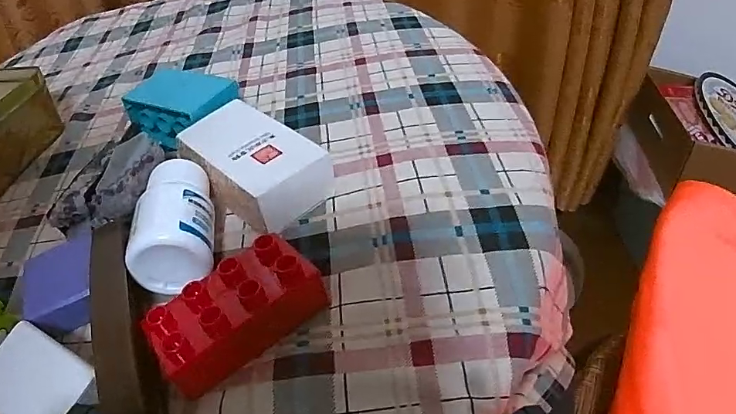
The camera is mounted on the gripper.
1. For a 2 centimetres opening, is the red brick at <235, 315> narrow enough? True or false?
false
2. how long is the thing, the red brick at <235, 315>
approximately 6.3 centimetres
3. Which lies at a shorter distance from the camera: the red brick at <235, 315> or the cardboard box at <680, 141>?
the red brick
